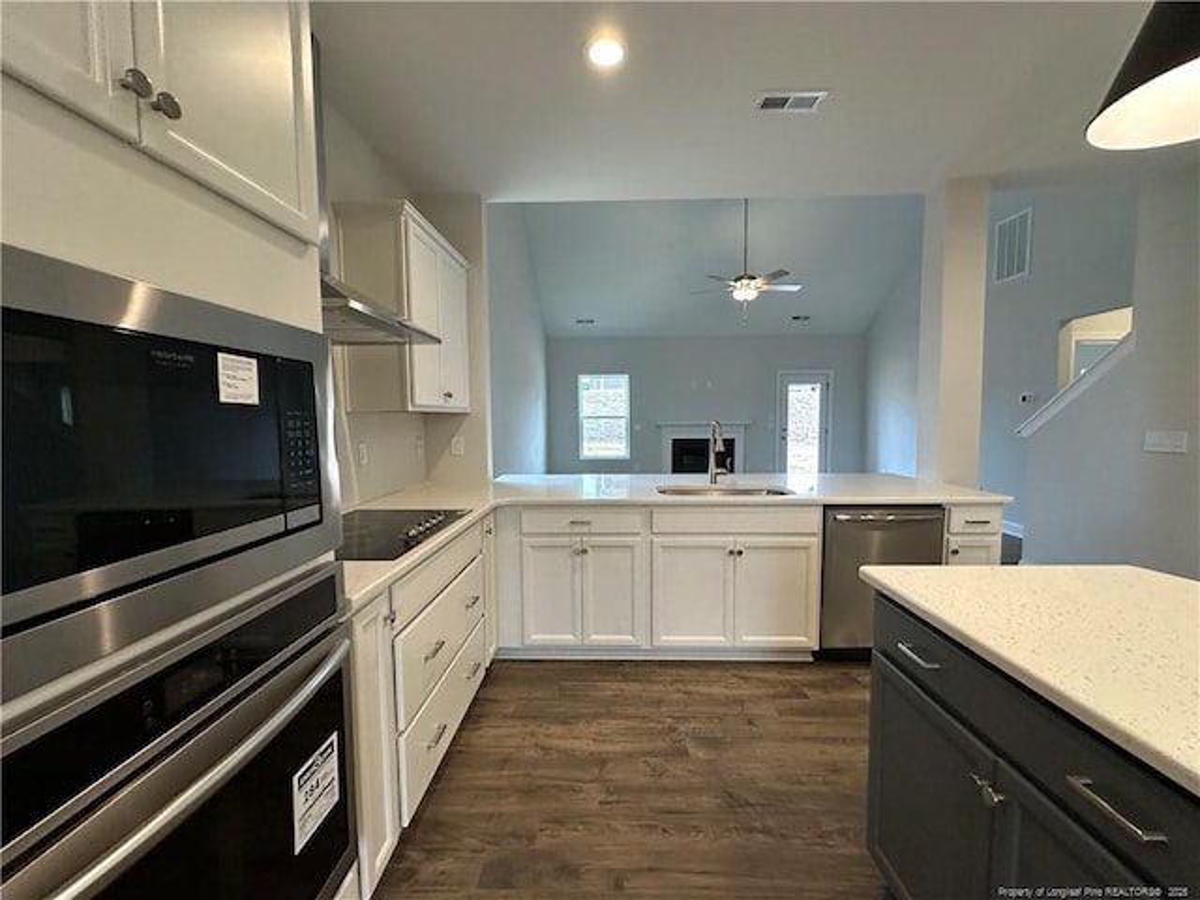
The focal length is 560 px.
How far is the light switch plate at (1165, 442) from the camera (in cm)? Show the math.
Edges: (1143, 441), (1188, 443)
Physical span ≈ 27.5 cm
Span in the image = √((1188 − 1143)² + (443 − 441)²) = 45 px
Depth = focal length × physical span ÷ span in the image = 560 × 27.5 ÷ 45 = 342.2 cm
